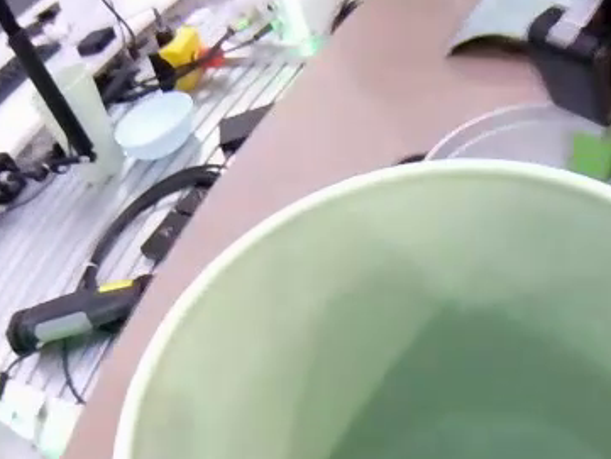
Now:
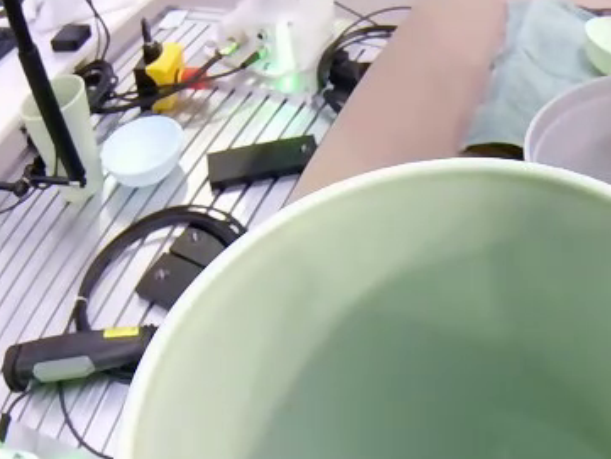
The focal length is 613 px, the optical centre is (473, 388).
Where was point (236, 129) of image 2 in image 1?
[253, 96]
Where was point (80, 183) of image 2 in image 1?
[89, 158]
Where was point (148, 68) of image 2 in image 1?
[161, 52]
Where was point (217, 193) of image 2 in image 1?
[230, 153]
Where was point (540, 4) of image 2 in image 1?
out of view
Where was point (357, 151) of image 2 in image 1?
[338, 73]
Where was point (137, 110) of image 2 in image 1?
[158, 93]
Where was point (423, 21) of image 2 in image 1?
out of view
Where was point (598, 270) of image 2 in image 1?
moved
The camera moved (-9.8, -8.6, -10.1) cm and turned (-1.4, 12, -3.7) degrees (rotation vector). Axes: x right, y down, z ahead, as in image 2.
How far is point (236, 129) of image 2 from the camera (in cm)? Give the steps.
Match in image 1: (253, 96)
Lens distortion: too large to triangulate
Depth by eye ~ 76.7 cm
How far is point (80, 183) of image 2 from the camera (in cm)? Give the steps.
Match in image 1: (89, 158)
Lens distortion: too large to triangulate
Depth by eye ~ 59.4 cm
